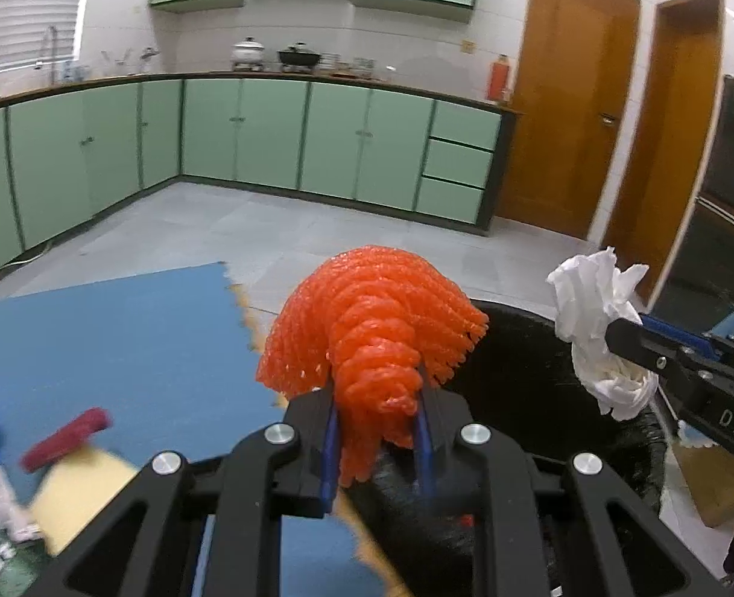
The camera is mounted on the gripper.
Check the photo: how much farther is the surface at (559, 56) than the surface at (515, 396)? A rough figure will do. 1.46 m
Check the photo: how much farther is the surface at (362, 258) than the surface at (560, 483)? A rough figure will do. 0.06 m
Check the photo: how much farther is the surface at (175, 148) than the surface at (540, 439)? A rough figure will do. 1.74 m
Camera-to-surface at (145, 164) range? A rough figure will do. 1.92 m
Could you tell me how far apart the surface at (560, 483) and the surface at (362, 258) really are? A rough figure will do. 0.09 m
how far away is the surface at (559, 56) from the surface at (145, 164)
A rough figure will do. 2.89 m
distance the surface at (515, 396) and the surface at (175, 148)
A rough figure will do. 2.58 m
